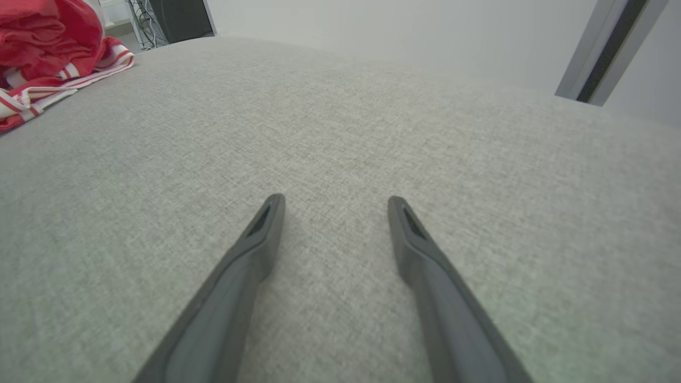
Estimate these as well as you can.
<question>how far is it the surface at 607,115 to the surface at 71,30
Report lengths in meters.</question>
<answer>approximately 0.482 m</answer>
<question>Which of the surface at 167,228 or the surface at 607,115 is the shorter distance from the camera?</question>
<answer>the surface at 167,228</answer>
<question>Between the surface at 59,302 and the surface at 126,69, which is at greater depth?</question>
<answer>the surface at 126,69</answer>
